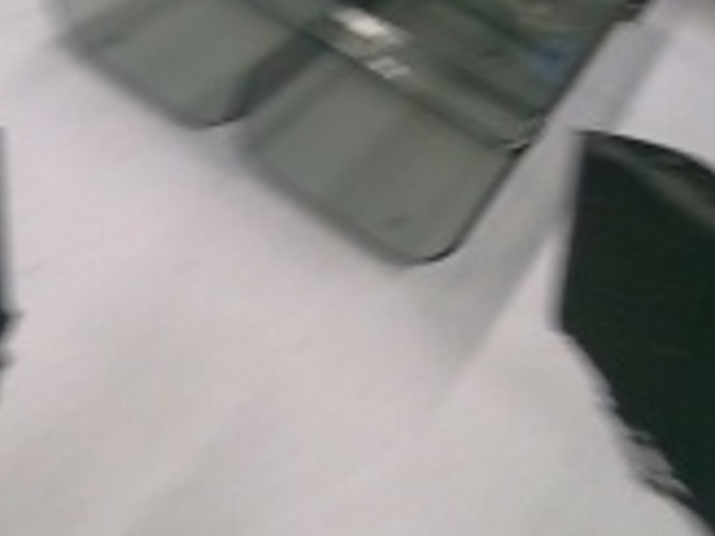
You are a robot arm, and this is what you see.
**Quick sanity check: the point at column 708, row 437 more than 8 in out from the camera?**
no

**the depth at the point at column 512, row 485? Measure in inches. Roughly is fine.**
8 in

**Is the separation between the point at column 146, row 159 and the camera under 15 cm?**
no

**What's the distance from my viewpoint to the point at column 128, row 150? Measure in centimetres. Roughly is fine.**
23 cm

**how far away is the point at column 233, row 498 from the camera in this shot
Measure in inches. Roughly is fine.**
7 in

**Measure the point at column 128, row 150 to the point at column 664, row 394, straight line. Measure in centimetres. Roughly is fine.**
16 cm

